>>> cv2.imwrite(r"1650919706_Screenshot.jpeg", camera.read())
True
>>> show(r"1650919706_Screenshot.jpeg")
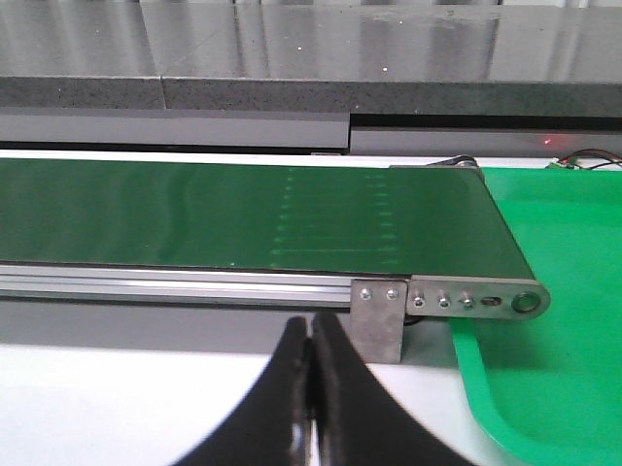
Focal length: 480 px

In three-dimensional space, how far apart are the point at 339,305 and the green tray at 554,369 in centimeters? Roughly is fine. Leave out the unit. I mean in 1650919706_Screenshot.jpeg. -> 15
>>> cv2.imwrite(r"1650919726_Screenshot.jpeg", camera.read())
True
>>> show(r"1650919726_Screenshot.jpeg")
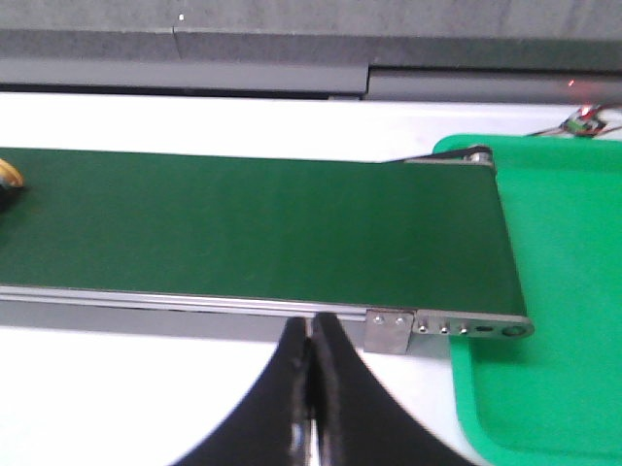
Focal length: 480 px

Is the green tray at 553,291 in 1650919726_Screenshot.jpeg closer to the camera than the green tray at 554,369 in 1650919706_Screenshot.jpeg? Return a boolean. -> false
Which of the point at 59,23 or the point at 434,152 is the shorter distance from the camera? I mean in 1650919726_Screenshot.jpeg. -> point at 434,152
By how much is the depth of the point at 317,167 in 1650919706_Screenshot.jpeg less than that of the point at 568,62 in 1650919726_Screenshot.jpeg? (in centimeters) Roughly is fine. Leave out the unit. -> 10
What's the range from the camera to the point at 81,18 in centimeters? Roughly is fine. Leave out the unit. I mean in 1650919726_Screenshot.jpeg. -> 55
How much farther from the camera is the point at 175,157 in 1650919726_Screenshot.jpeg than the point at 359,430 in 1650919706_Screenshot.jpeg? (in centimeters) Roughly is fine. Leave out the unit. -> 37
